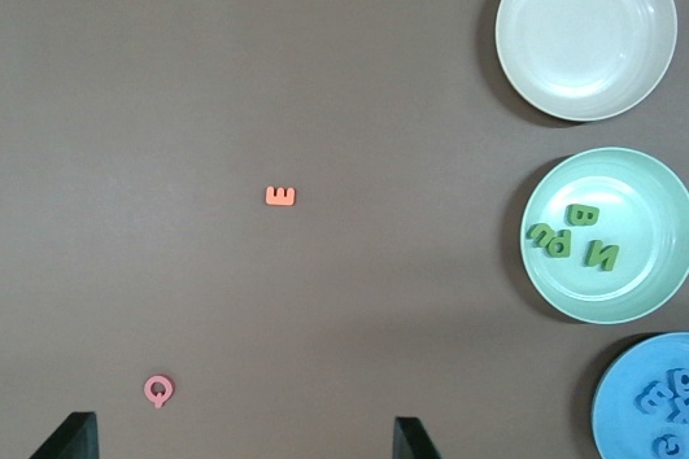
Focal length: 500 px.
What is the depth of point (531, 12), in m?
0.567
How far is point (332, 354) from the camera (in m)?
0.593
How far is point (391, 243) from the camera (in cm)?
58.6
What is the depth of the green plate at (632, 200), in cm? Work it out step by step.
Real size ≈ 19.8 cm
Edge pixels: (604, 148), (604, 323)
Size in the image = 323 - 148 = 175 px
Distance = focal length × real size / size in the image = 500 × 19.8 / 175 = 56.6 cm
